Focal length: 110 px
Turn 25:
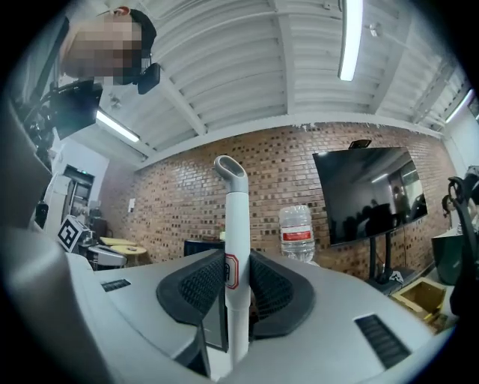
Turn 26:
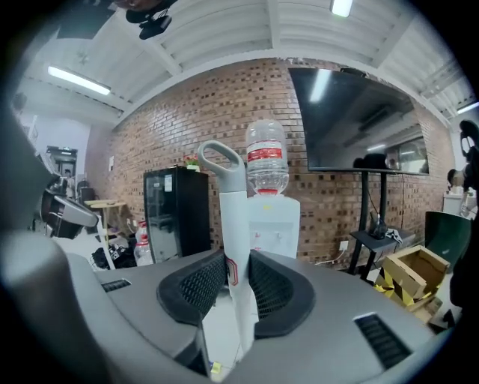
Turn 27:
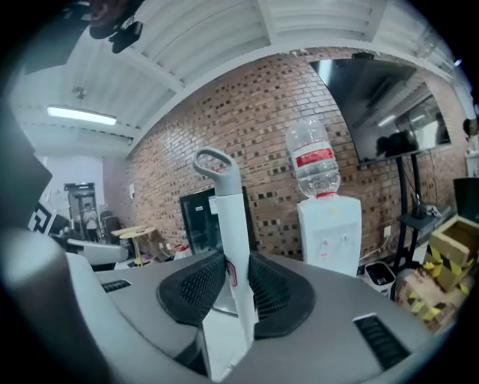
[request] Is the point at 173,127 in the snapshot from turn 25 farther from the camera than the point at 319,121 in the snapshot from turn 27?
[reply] Yep
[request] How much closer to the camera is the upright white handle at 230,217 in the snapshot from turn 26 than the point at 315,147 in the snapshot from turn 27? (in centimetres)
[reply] 41
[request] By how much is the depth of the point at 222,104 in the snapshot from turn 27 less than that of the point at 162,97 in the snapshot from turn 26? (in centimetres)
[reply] 19
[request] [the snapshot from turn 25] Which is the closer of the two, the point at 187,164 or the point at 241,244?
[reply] point at 241,244
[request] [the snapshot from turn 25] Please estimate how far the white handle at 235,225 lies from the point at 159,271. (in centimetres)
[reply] 7
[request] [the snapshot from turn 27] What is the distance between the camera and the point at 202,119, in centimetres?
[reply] 123
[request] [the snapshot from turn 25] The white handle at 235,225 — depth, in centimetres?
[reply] 10
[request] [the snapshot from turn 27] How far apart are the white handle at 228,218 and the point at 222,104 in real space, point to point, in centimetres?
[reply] 146
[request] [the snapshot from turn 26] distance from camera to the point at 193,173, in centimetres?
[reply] 86
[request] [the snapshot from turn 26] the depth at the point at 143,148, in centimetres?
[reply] 140
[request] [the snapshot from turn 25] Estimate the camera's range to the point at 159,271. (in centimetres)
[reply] 6
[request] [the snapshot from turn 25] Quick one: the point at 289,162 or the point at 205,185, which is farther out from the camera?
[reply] point at 205,185
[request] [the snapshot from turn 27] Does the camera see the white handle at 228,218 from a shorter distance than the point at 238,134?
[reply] Yep
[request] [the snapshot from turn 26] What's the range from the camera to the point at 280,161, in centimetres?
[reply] 60
